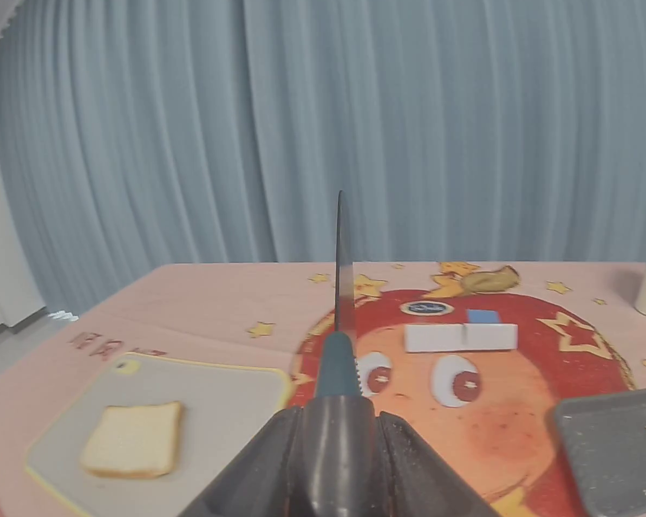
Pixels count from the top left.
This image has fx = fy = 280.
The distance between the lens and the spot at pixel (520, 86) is 685mm.
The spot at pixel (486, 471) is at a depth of 142mm.
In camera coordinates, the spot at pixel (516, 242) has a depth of 856mm.
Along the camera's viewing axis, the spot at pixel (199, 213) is 1205mm out.
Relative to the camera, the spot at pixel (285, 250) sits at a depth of 1087mm.
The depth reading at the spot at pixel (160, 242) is 1339mm.
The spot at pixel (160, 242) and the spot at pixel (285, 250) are 737mm apart.
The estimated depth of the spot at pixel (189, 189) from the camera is 1173mm.
